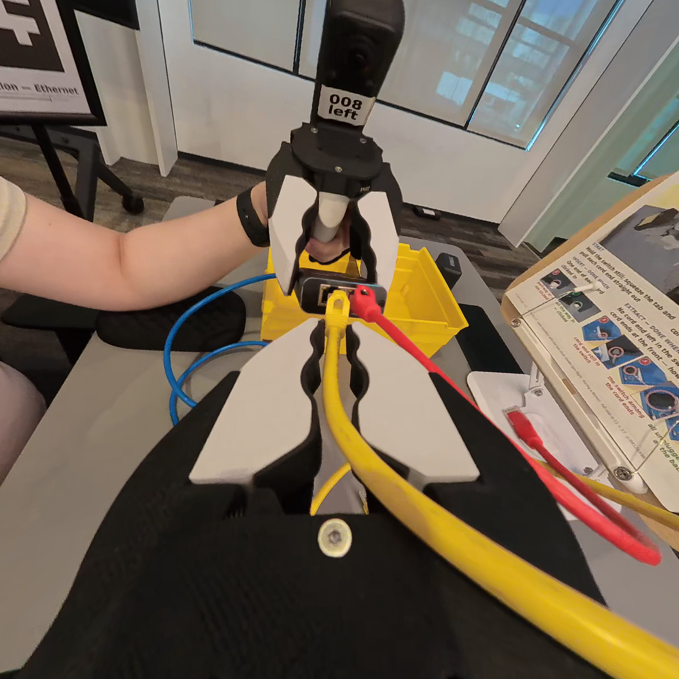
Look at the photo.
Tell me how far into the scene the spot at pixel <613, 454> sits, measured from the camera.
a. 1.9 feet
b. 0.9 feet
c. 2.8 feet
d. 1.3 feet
b.

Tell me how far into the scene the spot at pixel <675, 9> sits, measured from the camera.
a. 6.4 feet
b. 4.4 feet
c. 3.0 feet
a.

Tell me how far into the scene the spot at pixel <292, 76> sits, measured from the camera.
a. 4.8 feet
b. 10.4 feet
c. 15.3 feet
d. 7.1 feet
d.

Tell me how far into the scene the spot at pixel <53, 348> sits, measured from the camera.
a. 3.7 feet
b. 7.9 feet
a.

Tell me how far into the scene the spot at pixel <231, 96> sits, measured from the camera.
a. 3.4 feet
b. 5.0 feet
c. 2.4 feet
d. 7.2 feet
d.

